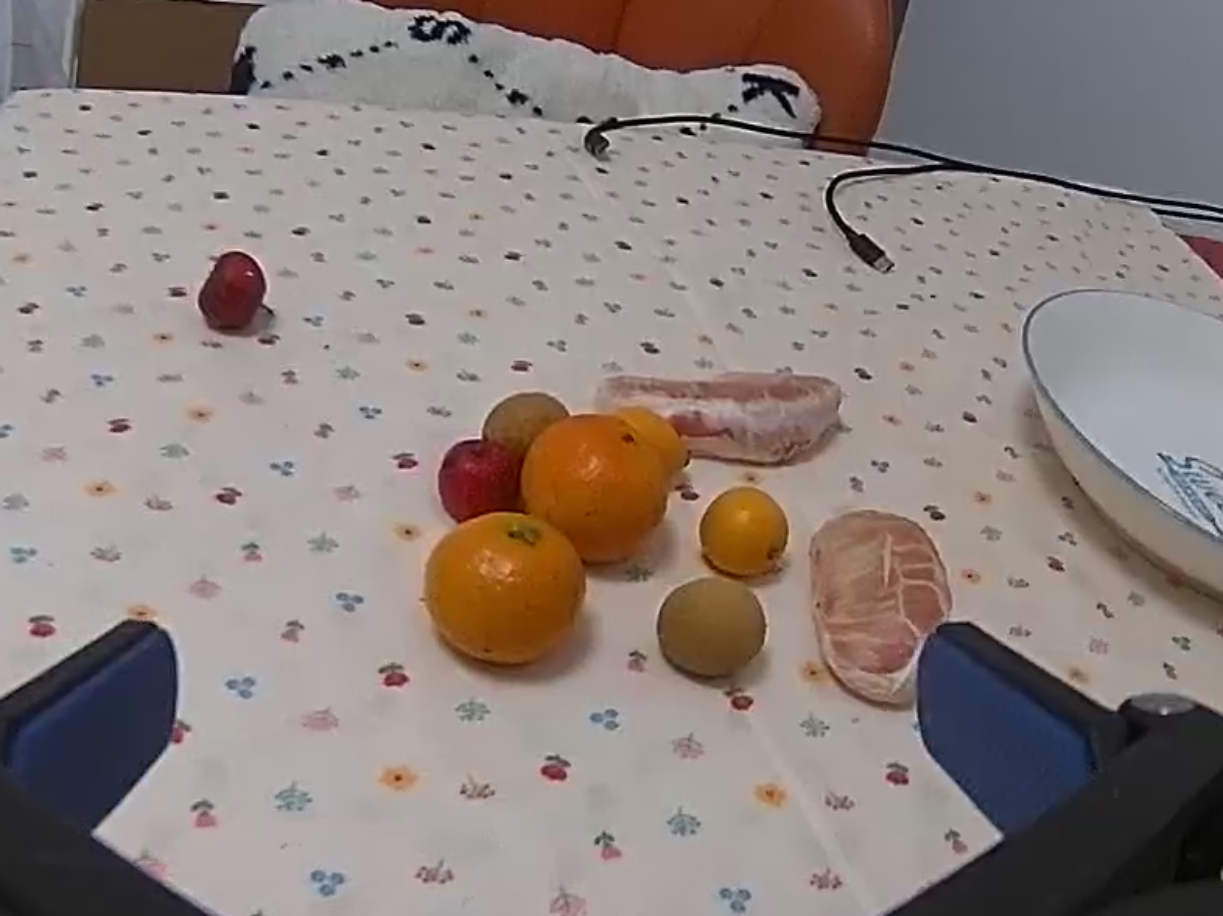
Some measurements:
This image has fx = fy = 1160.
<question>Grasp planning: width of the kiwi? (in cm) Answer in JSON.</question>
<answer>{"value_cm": 2.8}</answer>
